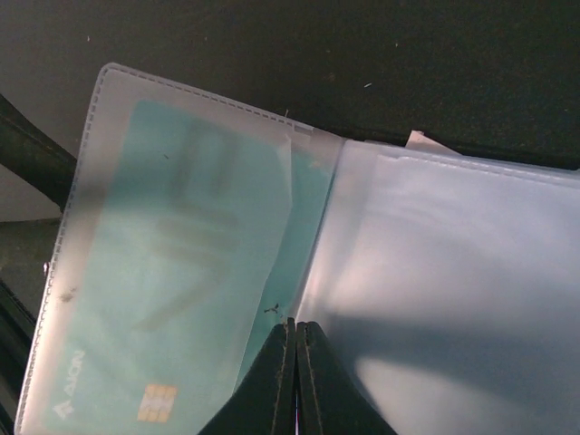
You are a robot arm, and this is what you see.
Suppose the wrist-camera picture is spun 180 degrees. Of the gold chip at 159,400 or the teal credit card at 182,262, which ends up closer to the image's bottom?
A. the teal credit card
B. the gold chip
A
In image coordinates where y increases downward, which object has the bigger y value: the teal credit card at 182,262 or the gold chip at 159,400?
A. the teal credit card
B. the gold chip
B
